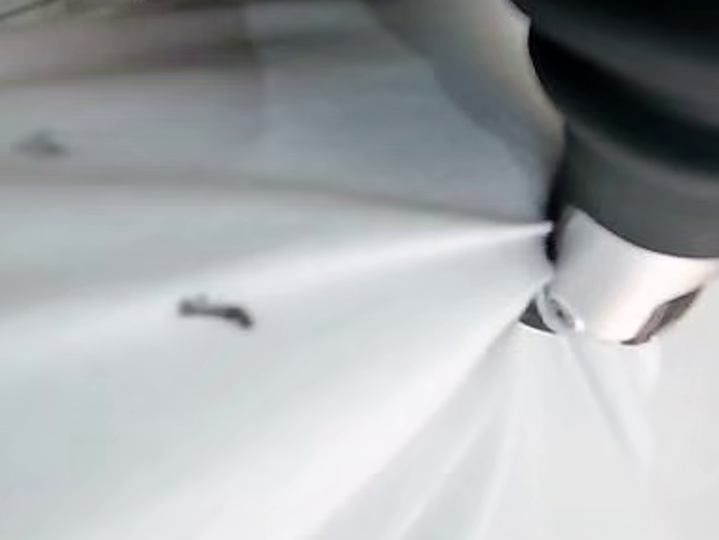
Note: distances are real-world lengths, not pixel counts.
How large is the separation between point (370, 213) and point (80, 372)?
57 millimetres

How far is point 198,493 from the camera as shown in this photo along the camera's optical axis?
0.104m

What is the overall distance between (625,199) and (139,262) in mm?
85

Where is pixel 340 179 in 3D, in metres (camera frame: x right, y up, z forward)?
(-0.004, 0.017, 0.111)

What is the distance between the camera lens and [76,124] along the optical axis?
0.103m

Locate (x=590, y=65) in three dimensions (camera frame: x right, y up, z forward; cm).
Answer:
(3.5, 3.1, 9.0)

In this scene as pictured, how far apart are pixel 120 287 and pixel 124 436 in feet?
0.082

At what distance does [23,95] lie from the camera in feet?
0.336

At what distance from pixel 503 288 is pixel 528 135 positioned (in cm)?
3.3

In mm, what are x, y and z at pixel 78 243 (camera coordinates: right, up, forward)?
(-48, 5, 98)

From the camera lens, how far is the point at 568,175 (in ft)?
0.377

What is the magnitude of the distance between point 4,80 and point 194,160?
37mm

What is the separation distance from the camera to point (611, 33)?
8.0 cm

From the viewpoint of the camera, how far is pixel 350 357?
0.375 ft

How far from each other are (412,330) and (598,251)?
0.039m

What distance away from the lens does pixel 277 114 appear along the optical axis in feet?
0.370

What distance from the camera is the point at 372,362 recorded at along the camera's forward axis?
0.378ft

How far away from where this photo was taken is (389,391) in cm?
11.7
